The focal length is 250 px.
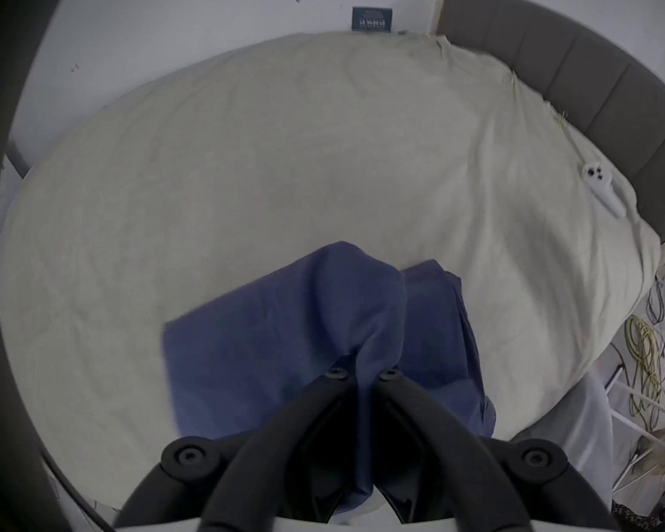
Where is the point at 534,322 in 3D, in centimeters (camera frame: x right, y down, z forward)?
(21.1, 6.5, 19.4)

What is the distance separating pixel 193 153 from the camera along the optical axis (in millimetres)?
308

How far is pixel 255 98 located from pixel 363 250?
0.367 meters

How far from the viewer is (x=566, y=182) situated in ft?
0.881

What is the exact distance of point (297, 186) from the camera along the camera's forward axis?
0.272 m

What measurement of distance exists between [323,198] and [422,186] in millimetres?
121

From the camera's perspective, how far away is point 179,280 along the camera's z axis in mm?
226

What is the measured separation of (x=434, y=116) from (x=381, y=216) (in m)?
0.239

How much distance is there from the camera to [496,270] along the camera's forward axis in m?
0.221

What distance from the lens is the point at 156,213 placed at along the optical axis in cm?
26.3

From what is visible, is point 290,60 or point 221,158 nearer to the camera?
point 221,158

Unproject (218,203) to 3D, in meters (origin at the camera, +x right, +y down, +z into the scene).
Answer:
(-0.135, -0.071, 0.265)

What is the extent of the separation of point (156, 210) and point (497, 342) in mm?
421

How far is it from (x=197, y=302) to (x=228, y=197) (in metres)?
0.126

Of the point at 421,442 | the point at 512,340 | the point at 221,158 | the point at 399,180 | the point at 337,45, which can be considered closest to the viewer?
the point at 421,442

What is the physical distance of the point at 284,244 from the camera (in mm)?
242

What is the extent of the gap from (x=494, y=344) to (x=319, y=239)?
0.202 metres

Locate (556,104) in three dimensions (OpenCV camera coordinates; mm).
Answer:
(557, -410, 340)

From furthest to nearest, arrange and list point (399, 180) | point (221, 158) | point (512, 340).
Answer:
point (221, 158) > point (399, 180) > point (512, 340)

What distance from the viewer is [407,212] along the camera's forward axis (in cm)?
25.4

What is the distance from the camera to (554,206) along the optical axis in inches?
9.84

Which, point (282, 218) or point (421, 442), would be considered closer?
point (421, 442)

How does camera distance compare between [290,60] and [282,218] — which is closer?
[282,218]
